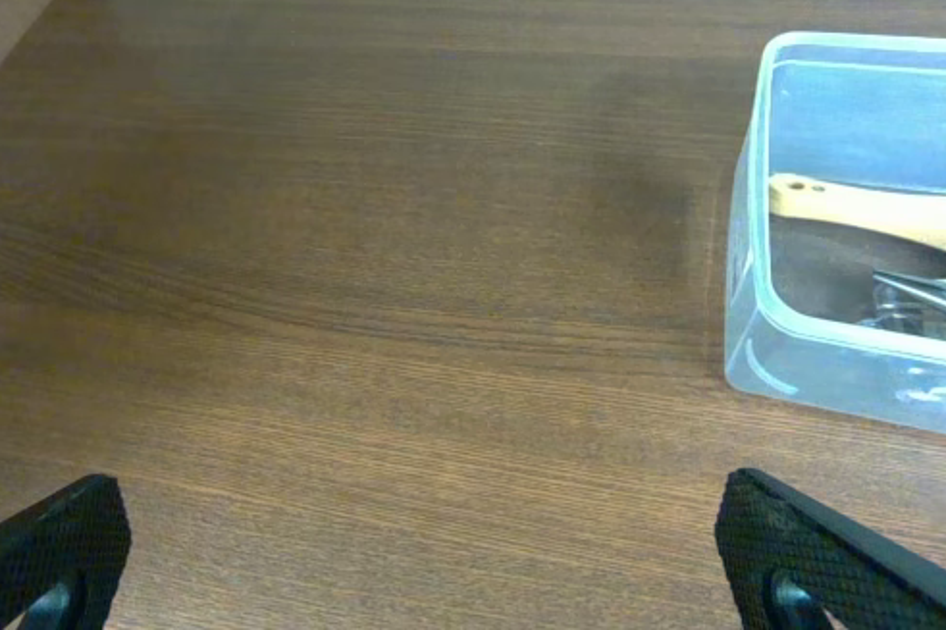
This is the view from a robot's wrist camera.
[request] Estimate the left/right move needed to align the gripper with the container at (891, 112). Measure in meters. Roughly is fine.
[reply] Seen from the wrist camera, the container at (891, 112) is offset from the fingertips by 0.27 meters to the right.
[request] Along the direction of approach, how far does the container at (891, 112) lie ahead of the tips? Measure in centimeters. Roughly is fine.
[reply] The remaining forward travel before the fingers are even with the container at (891, 112) is 30 centimeters.
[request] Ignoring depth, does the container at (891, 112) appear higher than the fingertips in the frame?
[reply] Yes.
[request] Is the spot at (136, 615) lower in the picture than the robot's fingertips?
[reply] Yes.
